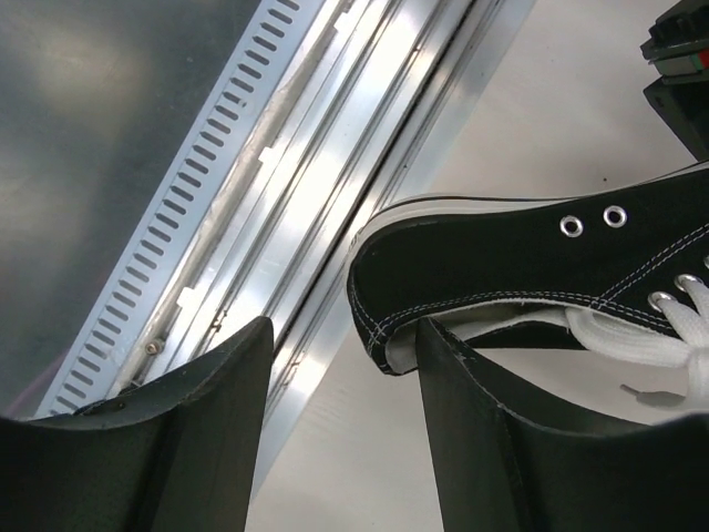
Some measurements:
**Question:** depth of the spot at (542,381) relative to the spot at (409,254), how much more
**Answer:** I'd say 15.1cm.

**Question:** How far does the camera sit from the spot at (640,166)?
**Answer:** 30.3cm from the camera.

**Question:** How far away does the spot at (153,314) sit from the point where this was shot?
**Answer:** About 30.8cm from the camera.

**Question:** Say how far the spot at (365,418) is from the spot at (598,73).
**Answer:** That's roughly 29.5cm.

